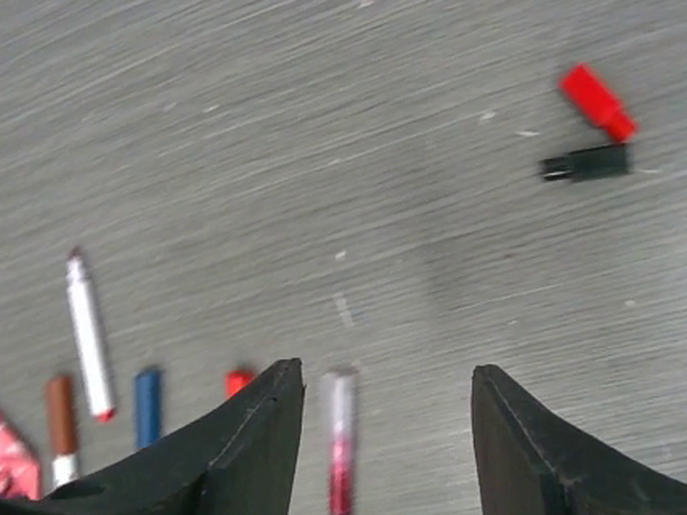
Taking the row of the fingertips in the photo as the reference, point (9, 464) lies below it.
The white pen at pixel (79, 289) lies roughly 9 inches from the fingertips.
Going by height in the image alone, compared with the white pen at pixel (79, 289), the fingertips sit lower.
